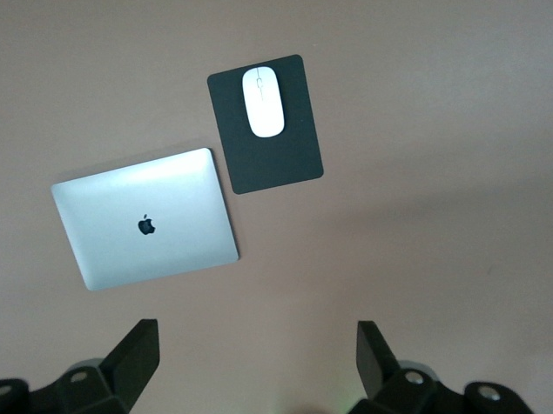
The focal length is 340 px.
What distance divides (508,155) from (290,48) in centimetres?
41.3

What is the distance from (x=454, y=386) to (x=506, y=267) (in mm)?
260

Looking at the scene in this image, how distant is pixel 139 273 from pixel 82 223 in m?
0.139

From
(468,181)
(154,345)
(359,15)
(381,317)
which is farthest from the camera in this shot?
(381,317)

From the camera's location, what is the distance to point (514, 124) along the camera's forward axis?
1.848 ft

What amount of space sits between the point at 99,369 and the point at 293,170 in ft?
1.649

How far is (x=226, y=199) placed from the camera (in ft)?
1.992

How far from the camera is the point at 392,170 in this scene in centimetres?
58.6

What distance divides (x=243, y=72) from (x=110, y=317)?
0.530 m

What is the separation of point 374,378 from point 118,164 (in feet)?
1.952

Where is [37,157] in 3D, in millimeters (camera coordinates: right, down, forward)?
(-432, -89, 607)

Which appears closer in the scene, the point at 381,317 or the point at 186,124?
the point at 186,124

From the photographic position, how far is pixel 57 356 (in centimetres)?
68.2

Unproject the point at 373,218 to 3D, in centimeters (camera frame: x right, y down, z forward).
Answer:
(17.3, 2.1, 60.3)

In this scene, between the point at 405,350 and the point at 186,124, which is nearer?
the point at 186,124

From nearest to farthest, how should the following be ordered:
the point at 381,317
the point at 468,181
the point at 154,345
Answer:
the point at 154,345 < the point at 468,181 < the point at 381,317

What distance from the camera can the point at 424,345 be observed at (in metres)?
0.644

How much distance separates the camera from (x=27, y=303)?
662mm

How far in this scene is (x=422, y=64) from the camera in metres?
0.552

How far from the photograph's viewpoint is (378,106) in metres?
0.567

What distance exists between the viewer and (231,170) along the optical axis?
59.7 centimetres

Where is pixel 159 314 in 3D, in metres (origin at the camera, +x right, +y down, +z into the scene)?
(-0.228, 0.210, 0.655)
